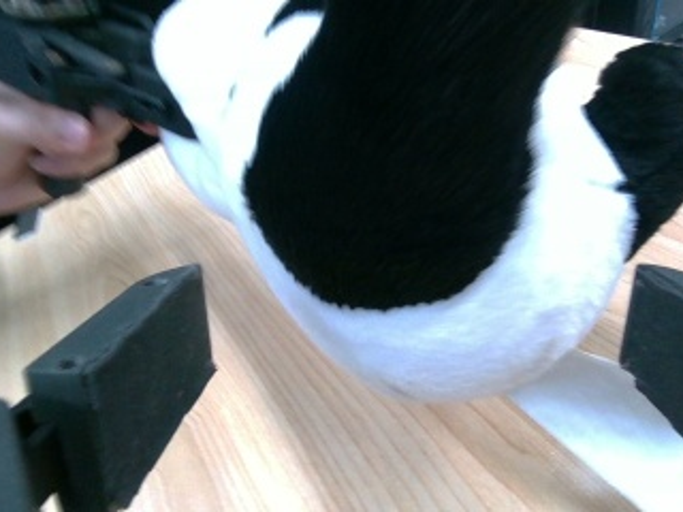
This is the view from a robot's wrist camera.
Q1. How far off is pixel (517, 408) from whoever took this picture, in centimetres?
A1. About 20.5 cm.

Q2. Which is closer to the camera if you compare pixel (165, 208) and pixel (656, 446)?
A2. Pixel (656, 446).

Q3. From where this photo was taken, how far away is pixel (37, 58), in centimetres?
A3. About 20.1 cm.

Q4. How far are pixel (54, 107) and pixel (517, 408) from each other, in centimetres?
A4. About 25.4 cm.

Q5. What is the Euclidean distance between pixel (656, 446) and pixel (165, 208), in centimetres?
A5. About 39.0 cm.

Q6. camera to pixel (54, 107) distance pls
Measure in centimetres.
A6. About 22.4 cm.

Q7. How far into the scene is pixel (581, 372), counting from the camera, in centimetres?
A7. About 20.5 cm.

